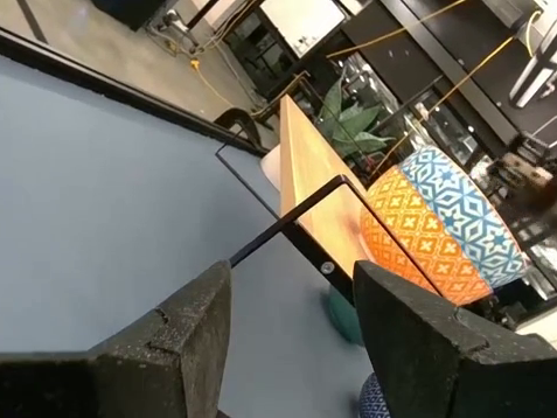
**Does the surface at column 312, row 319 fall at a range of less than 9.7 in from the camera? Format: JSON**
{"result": false}

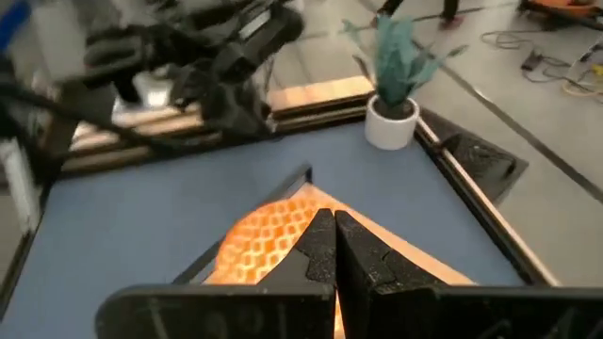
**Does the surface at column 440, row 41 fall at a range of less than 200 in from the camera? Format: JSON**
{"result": true}

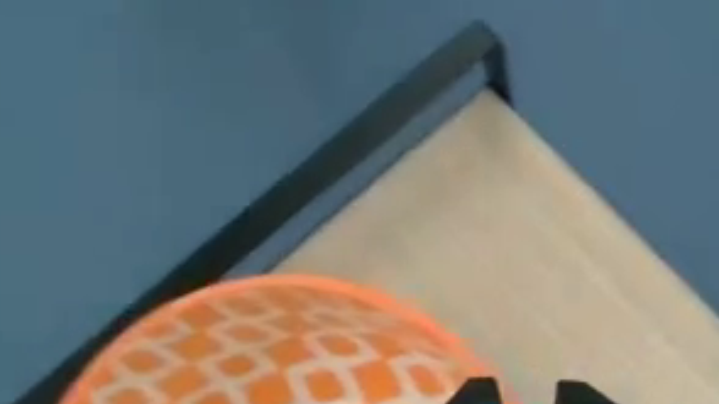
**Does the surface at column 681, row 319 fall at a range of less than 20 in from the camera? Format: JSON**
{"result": true}

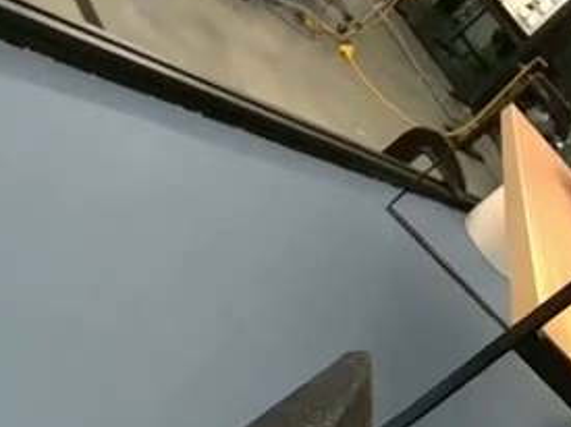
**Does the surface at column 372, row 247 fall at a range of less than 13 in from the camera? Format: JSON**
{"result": false}

